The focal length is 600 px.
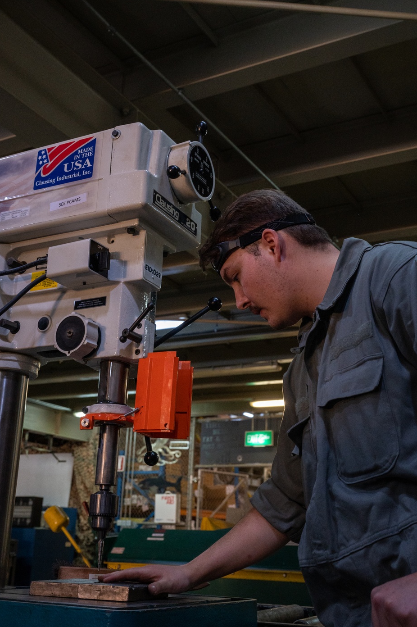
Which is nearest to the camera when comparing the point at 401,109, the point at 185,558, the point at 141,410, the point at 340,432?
the point at 340,432

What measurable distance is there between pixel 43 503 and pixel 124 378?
345 inches

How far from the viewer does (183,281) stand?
5062 millimetres

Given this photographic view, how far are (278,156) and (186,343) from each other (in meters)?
3.03

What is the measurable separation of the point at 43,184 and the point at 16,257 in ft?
0.70

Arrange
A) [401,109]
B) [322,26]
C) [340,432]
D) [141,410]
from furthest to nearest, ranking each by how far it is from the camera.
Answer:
[401,109] > [322,26] > [141,410] > [340,432]

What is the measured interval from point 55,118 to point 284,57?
1017 millimetres

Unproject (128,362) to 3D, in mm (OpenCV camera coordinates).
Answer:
(-184, 112, 1363)

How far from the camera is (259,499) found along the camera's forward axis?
1400 millimetres

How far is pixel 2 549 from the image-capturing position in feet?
4.71

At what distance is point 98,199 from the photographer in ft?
4.60

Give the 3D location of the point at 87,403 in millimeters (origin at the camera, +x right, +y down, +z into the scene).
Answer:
(-1859, 1387, 9155)

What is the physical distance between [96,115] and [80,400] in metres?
7.12

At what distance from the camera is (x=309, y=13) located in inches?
97.5

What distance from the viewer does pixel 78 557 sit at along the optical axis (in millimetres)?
8353

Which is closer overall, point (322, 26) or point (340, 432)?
point (340, 432)

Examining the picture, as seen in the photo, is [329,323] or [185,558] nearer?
[329,323]

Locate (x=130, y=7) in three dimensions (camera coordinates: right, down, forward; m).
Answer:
(-0.34, -1.35, 2.61)

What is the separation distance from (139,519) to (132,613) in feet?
24.8

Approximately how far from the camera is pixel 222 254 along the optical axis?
1.38m

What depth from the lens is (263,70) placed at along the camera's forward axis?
2.60m

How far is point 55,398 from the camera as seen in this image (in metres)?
8.82

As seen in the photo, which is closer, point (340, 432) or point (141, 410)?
point (340, 432)
